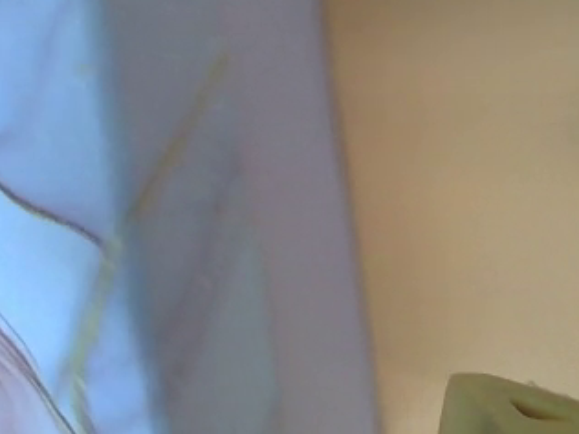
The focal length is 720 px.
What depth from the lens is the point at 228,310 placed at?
0.410 feet

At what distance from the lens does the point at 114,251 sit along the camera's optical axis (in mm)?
109

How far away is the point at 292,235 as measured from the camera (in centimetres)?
14.6

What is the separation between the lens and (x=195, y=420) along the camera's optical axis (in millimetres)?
116

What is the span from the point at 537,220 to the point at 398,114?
0.03m

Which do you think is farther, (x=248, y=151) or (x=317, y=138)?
(x=317, y=138)

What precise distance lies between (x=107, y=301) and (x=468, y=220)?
0.08 meters

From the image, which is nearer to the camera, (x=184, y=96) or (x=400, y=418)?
(x=184, y=96)

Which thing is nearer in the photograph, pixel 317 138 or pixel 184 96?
pixel 184 96

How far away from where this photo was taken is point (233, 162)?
0.13 meters

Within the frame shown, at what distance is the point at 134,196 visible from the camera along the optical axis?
0.11 metres

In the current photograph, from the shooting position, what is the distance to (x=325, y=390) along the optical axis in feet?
0.51

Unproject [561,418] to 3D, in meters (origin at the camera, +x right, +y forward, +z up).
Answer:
(0.029, 0.083, -0.021)

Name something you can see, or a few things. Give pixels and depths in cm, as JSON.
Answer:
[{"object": "table", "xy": [546, 77], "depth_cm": 13.6}]

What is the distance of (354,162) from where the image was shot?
16.1cm

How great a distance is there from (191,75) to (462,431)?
68mm

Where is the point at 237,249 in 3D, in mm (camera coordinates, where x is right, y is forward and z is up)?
(-9, 128, -6)
